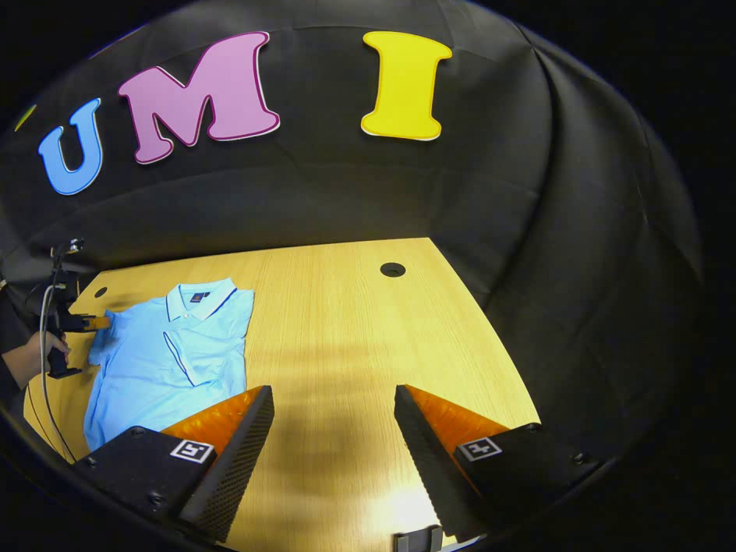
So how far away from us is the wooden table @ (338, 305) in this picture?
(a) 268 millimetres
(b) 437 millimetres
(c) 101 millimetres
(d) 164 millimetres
b
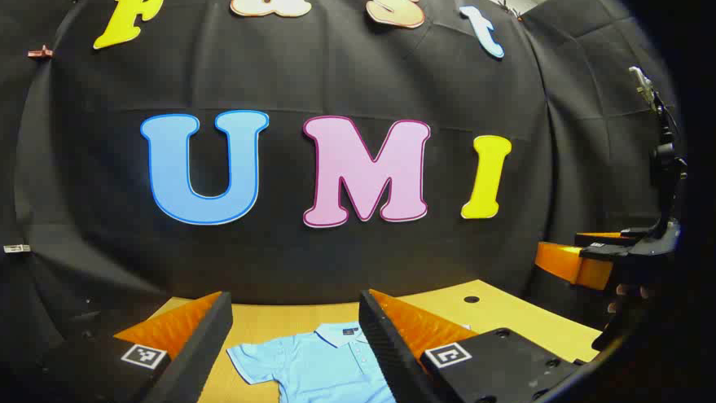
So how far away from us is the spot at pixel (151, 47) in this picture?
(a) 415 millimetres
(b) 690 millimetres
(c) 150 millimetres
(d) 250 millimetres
a
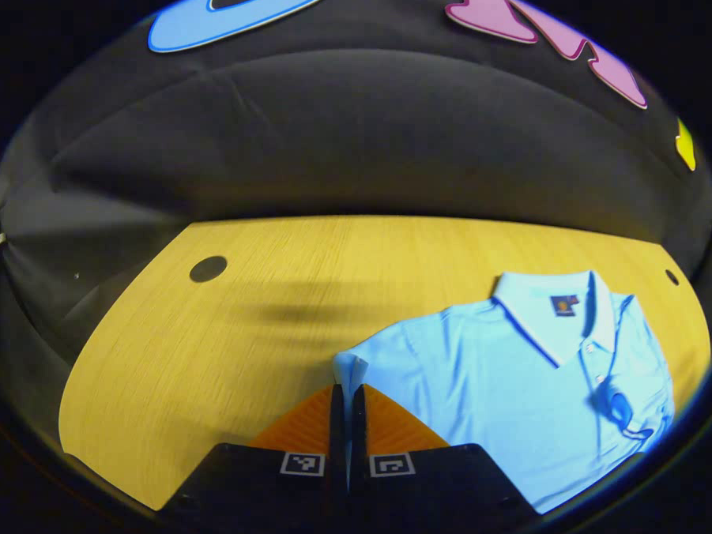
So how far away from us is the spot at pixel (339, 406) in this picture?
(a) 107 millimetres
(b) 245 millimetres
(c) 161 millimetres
a
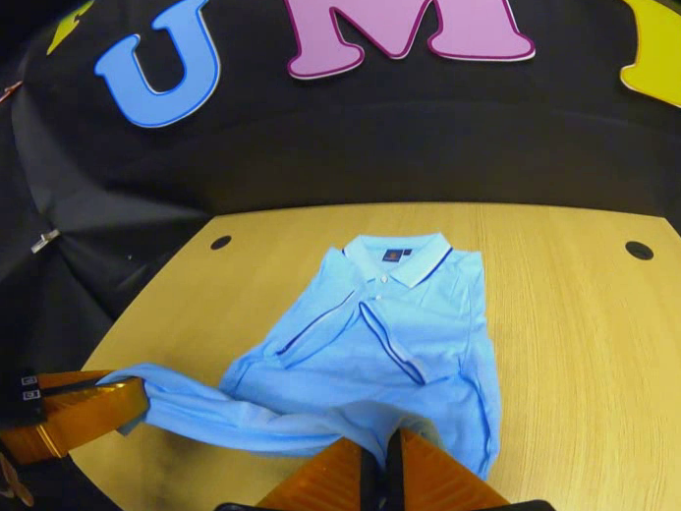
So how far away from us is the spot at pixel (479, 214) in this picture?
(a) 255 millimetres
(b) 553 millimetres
b
